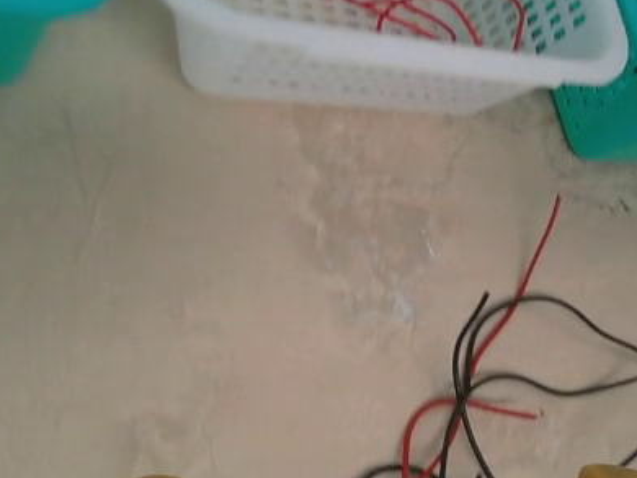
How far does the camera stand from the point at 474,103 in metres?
0.393

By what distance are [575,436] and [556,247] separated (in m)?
0.125

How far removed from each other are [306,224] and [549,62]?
6.01 inches

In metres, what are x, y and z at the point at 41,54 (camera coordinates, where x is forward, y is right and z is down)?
(0.334, -0.138, -0.092)

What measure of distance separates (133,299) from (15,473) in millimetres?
87

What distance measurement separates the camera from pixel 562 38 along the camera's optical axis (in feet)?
1.233

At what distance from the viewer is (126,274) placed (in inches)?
12.14

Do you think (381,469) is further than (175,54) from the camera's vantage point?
No

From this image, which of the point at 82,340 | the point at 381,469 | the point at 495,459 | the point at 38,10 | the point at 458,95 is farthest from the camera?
the point at 458,95

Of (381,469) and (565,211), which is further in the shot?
(565,211)

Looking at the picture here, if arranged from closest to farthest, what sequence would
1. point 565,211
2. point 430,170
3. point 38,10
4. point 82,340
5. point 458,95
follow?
point 38,10 → point 82,340 → point 458,95 → point 430,170 → point 565,211

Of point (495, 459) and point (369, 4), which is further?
point (369, 4)

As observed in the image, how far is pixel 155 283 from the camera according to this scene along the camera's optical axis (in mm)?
312

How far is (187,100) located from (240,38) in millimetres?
108

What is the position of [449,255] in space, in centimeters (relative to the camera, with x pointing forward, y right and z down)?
(38.3, 8.0, 1.0)

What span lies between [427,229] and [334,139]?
0.077m

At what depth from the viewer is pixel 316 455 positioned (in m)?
0.308

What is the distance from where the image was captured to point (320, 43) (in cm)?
26.8

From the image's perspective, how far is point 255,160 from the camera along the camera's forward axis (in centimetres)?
35.7

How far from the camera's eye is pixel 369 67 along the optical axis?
31.5 centimetres

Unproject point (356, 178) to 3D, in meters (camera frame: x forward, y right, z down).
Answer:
(0.378, 0.023, -0.036)

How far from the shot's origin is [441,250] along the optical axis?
15.04 inches

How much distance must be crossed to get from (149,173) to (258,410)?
0.131 meters
